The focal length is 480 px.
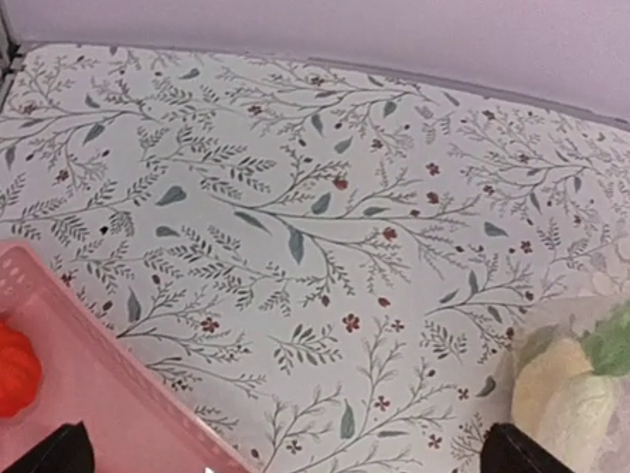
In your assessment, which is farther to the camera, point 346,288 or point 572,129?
point 572,129

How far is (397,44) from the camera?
0.582 meters

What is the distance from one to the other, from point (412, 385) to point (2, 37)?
629mm

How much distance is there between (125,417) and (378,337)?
0.235 m

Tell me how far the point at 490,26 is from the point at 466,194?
0.227 metres

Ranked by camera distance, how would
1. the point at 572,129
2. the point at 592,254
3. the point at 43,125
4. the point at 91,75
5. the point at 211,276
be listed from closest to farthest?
the point at 211,276, the point at 43,125, the point at 91,75, the point at 592,254, the point at 572,129

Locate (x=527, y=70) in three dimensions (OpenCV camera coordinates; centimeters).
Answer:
(30.9, -23.5, 62.3)

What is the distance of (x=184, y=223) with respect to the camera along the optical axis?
0.448 m

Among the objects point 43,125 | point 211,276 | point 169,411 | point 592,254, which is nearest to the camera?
point 169,411

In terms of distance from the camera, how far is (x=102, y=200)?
0.438 metres

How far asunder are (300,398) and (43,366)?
0.732 feet

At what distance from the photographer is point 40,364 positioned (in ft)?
1.092

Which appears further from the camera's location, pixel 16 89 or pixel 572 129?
pixel 572 129

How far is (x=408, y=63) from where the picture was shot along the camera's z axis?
61.1 cm

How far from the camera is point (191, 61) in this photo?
54.1cm

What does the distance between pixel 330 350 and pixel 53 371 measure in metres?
0.243

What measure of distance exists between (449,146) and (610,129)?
0.341m

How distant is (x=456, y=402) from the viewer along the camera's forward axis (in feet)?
1.397

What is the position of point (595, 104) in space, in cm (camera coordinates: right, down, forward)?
(46.4, -21.0, 68.3)

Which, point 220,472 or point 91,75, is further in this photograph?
point 91,75

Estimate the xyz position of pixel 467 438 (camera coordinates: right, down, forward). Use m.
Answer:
(0.144, 0.189, 0.412)

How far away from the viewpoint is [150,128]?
0.487 metres

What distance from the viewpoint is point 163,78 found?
20.47 inches
